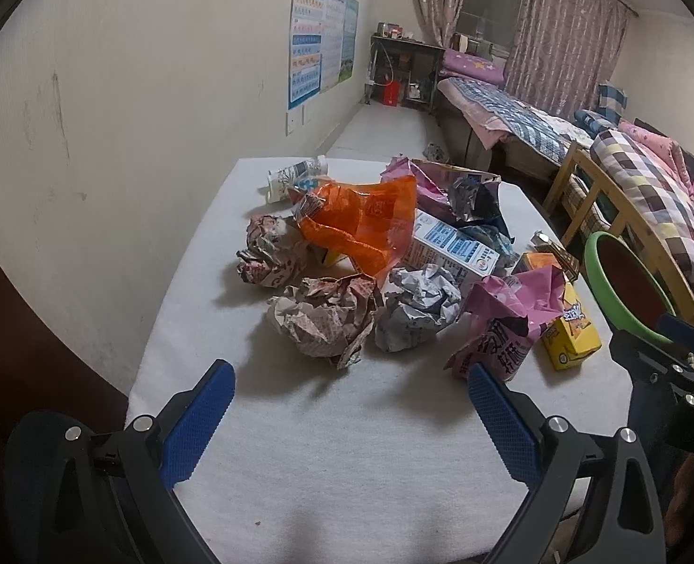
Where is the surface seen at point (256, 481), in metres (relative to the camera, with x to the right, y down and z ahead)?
(-0.063, 0.137, 0.158)

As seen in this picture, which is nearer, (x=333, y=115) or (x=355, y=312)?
(x=355, y=312)

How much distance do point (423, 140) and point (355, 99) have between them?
0.67 meters

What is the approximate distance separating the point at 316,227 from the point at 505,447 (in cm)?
20.3

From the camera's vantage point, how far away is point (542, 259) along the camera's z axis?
27.6 centimetres

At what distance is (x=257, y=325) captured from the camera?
0.24 m

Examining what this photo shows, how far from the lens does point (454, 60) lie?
1.86 meters

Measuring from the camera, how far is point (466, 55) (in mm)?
1896

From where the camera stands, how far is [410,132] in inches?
74.43

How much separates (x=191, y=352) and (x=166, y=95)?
44.2cm

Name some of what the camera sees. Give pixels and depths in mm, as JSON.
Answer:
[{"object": "desk", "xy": [404, 70], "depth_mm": 2247}, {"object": "white table", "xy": [329, 437], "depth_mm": 186}, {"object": "orange wrapper", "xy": [362, 223], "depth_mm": 250}]

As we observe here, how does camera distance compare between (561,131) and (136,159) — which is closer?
(136,159)

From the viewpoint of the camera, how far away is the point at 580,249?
2.158 ft

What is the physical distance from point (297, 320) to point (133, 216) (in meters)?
0.40

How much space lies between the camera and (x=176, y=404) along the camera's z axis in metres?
0.07

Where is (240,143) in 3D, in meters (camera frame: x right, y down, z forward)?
(-0.274, -0.356, 0.652)

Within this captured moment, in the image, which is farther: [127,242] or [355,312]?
[127,242]

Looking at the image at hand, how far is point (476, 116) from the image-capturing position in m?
1.02
